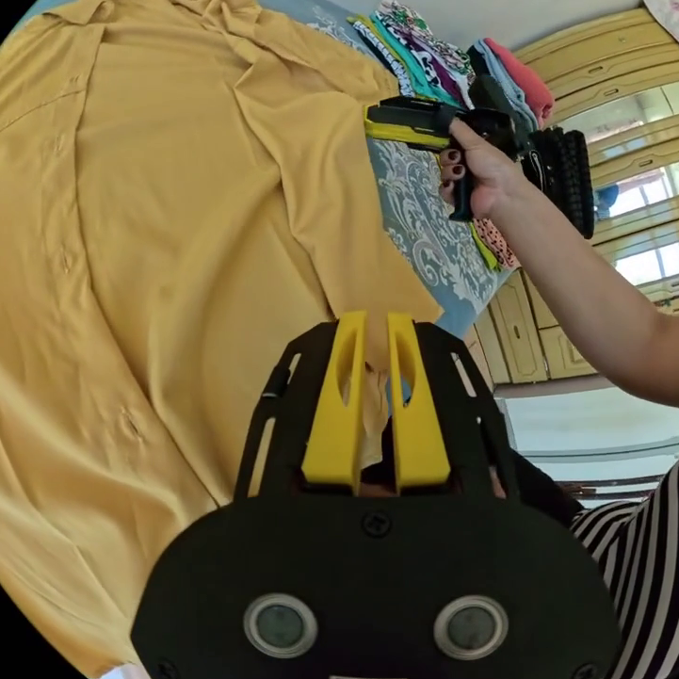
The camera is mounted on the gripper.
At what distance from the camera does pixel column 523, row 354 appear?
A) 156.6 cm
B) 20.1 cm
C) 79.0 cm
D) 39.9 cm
A) 156.6 cm
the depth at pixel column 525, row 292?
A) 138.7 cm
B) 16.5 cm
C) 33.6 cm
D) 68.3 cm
A) 138.7 cm
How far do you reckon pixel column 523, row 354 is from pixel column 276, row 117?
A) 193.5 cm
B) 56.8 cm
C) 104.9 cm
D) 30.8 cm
A) 193.5 cm
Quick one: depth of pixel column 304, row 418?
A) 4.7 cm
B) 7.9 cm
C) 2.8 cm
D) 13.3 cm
B) 7.9 cm
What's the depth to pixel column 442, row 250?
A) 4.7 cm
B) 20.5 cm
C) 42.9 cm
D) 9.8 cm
C) 42.9 cm
